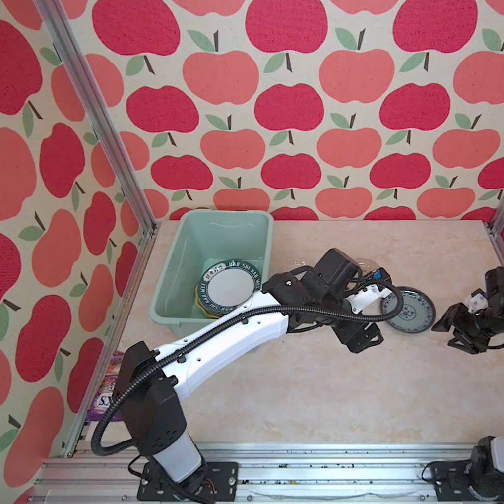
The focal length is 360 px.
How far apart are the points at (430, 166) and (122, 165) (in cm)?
92.2
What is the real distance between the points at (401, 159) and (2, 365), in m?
1.066
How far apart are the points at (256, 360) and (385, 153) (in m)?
0.698
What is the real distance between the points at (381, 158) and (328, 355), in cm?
59.9
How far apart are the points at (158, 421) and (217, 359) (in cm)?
9.5
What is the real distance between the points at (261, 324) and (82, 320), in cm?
61.7
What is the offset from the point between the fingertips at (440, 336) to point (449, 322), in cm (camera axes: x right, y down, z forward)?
-1.4, -4.8, -8.9
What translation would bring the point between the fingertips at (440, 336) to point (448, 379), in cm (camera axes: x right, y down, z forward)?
2.7, 11.2, 1.6
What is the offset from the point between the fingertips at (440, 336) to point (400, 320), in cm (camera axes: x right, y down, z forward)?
-6.7, -1.9, 11.6
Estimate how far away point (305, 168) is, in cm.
111.8
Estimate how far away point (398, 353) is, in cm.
95.0
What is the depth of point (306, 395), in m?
0.870
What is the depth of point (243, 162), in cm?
109.9
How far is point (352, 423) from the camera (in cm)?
83.2
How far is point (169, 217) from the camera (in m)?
1.254
